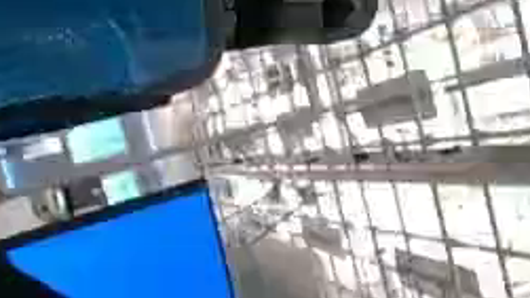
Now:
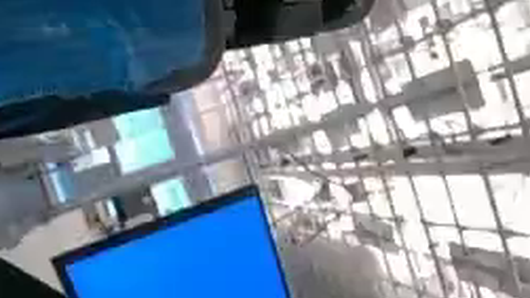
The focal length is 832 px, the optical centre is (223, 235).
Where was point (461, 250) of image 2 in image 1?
[406, 257]
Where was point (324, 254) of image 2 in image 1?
[270, 255]
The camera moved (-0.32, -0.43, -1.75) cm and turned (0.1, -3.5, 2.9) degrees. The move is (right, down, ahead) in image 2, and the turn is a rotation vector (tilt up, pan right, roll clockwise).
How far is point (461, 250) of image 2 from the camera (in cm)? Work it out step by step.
Same point in image 1: (406, 257)
Lens distortion: small
Without the rotation = (406, 257) rotated by (-0.1, 3.5, -2.9) degrees = (461, 248)
Shift in y = 248 - 250 = -2 px, too small to triangulate
Depth ≈ 520.9 cm
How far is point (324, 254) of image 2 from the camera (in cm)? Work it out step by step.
Same point in image 1: (270, 255)
Lens distortion: small
Without the rotation = (270, 255) rotated by (-0.1, 3.5, -2.9) degrees = (322, 253)
Shift in x = 322 - 324 = -2 px, too small to triangulate
Depth ≈ 630.3 cm
